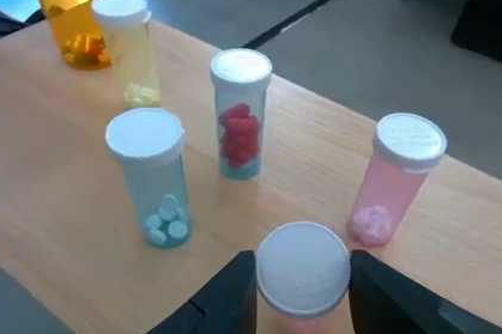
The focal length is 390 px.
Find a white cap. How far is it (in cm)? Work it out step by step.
Position in the image: (302, 255)
Opposite edges: (303, 222), (303, 317)
Apparent span = 317 - 222 = 95 px
Real span: about 2.6 cm
Depth = focal length * real span / apparent span = 390 * 2.6 / 95 = 10.7 cm
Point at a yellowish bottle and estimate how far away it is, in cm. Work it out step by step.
Position in the image: (121, 38)
Opposite edges: (110, 57), (150, 43)
Apparent span = sqrt((150 - 110)^2 + (57 - 43)^2) = 42 px
Real span: about 2.2 cm
Depth = focal length * real span / apparent span = 390 * 2.2 / 42 = 20.4 cm
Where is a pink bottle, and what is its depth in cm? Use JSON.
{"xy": [409, 140], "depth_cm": 14.4}
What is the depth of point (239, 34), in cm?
222.2
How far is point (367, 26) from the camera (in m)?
2.35
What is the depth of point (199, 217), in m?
0.19
